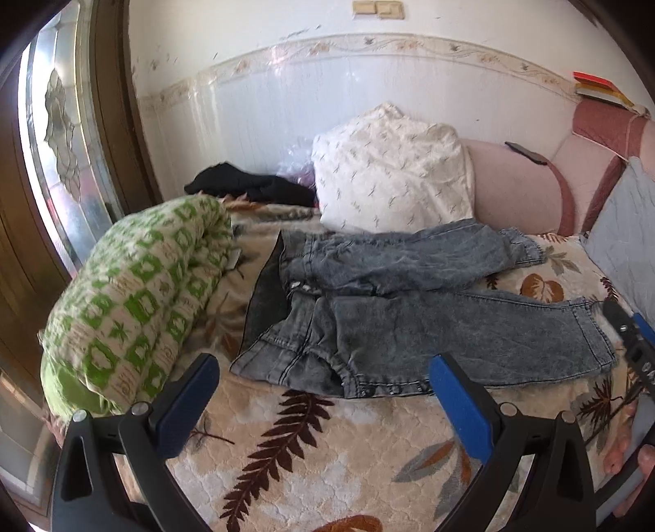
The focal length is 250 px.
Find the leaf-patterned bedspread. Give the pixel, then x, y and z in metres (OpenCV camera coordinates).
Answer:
[328, 442], at (0.005, 0.169, 0.226)

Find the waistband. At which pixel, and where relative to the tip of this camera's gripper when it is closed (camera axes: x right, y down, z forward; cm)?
(266, 311), offset (-8.6, 1.1, 24.5)

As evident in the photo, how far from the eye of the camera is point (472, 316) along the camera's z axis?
33.5cm

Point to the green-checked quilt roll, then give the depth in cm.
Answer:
(135,303), 22.9 cm

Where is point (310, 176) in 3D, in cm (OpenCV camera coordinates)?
(-3.3, -28.6, 64.6)

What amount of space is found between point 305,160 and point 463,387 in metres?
0.730

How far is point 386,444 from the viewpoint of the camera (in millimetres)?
217

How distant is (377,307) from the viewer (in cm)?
34.9

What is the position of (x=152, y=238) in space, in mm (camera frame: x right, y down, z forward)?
(-242, -61, 295)

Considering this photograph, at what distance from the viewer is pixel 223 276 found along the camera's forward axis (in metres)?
0.473

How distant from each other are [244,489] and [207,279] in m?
0.344

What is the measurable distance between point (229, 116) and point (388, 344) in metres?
0.959

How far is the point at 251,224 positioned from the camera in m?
0.583

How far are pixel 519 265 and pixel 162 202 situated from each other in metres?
1.323

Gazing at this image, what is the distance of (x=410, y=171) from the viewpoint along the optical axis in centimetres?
49.1

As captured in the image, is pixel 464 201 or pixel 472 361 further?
pixel 464 201

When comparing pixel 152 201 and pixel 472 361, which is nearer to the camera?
pixel 472 361

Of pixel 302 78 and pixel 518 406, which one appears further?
pixel 302 78

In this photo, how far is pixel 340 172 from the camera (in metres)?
0.533

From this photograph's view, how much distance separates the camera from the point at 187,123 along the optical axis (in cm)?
79.4
